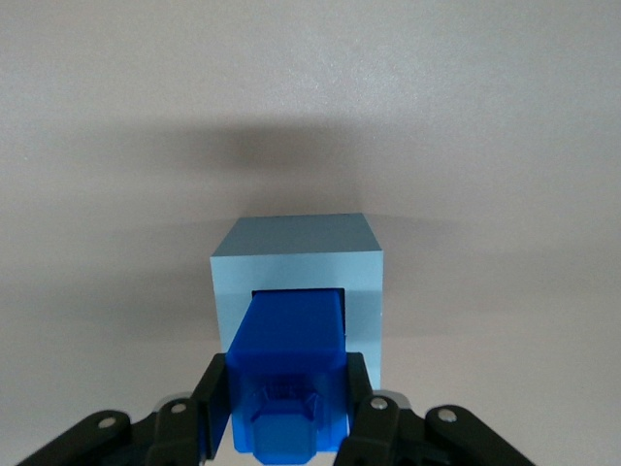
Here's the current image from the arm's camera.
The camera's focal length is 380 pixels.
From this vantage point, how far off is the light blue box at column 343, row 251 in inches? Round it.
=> Around 8 in
